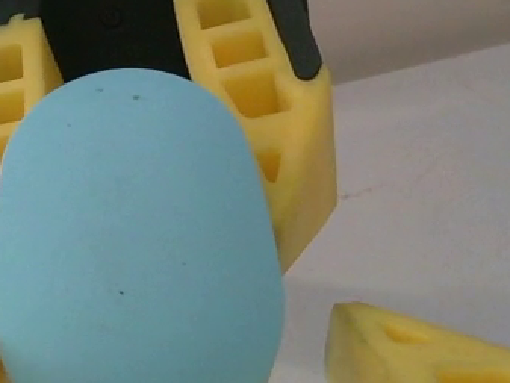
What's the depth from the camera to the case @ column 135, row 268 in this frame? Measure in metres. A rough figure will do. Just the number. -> 0.08
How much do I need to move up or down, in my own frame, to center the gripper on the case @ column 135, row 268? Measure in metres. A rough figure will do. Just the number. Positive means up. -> +0.02
